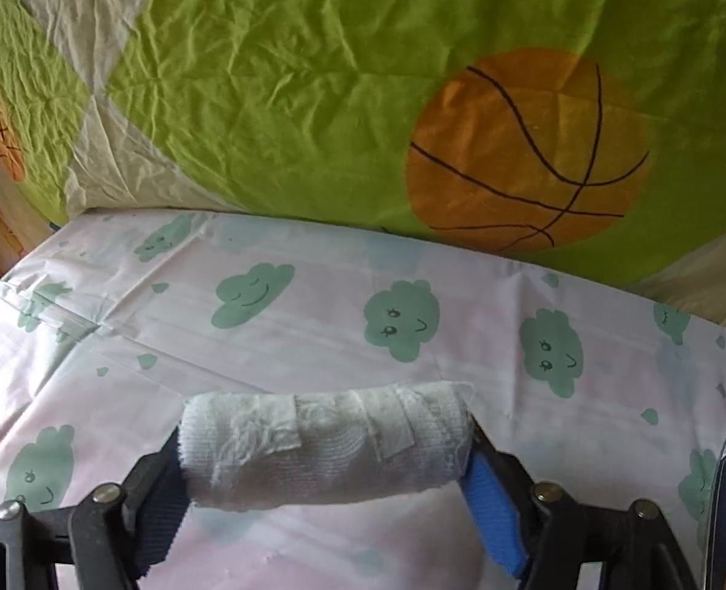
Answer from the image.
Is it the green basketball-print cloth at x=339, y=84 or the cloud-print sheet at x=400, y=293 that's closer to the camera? the green basketball-print cloth
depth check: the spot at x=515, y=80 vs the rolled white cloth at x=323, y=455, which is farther the spot at x=515, y=80
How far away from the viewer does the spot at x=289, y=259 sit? about 259 millimeters
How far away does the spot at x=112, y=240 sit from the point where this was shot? about 290 millimeters
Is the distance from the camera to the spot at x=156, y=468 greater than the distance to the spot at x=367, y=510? no
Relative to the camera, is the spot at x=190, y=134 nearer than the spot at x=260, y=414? no
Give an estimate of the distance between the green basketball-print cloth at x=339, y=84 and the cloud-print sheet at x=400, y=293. about 130 millimeters
